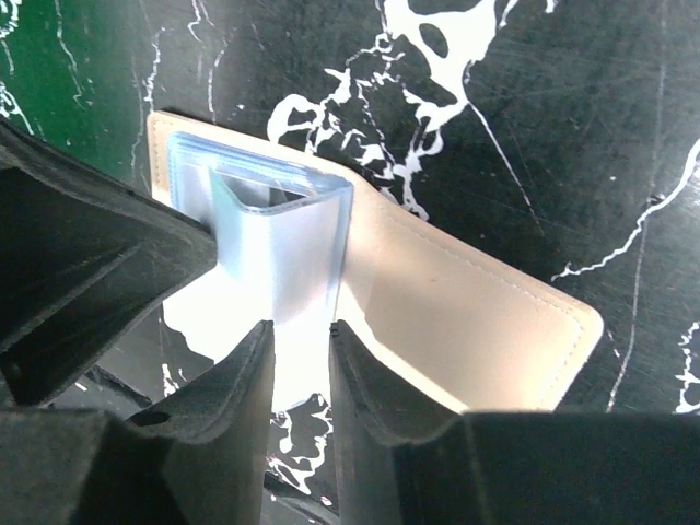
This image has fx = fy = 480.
- Distance from camera: which is greater, the light-blue card at <279, 245> or the surface at <520, 38>?
- The light-blue card at <279, 245>.
- The surface at <403, 92> — depth? Answer in centimeters.
- 12.9 centimetres.
- Is the distance from the camera to the surface at <257, 372> smaller than the distance from the camera to the surface at <598, 406>?
- Yep.
- Estimate how far from the lens the surface at <245, 243> is. Answer in centimeters.
- 14.8 centimetres.
- distance the light-blue card at <279, 245> and the surface at <439, 286>
Answer in centimeters.
- 5.3 centimetres.
- Range to the surface at <170, 164>? Answer in centimeters.
- 16.3 centimetres.
